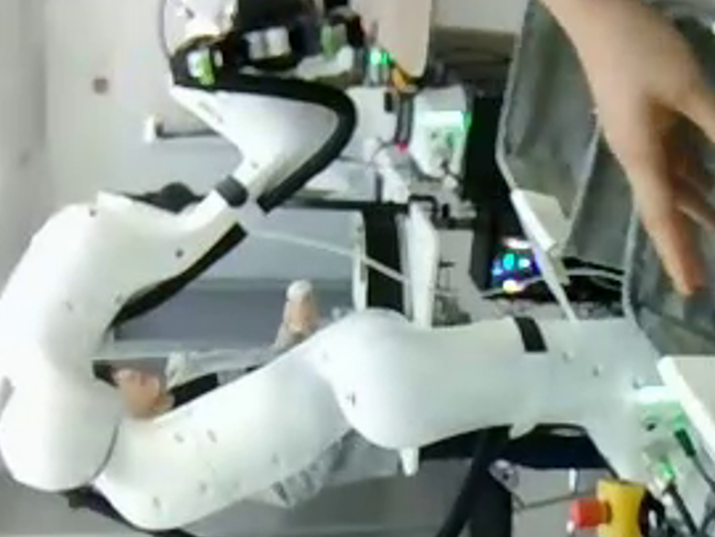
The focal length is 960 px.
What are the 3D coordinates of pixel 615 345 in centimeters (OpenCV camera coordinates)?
(26.1, 7.6, 95.1)

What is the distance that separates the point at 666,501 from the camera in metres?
0.986

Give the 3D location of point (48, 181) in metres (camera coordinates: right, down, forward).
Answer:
(-1.809, -0.539, 5.448)

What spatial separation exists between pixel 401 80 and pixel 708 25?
1.640 meters

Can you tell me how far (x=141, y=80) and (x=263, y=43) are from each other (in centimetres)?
478.5

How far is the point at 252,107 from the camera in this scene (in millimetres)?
896

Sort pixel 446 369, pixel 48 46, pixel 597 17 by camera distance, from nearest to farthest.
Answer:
pixel 597 17 → pixel 446 369 → pixel 48 46

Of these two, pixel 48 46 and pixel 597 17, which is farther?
pixel 48 46

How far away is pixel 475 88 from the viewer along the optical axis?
201.7 cm

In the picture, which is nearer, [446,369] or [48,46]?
[446,369]

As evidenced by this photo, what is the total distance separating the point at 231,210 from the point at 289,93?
15.6cm

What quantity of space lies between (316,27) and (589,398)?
466 mm

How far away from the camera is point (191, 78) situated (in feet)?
2.646

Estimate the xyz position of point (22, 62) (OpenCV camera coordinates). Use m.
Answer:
(-1.867, -1.163, 5.057)

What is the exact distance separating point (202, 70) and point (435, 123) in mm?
1280

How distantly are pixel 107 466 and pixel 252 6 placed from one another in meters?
0.445

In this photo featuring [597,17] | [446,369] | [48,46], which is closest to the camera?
[597,17]

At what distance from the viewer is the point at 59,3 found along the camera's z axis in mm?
5169

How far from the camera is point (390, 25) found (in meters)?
2.349

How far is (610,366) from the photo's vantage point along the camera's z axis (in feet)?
3.133

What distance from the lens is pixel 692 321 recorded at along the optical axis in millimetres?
643

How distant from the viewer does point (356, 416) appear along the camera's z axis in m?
0.911
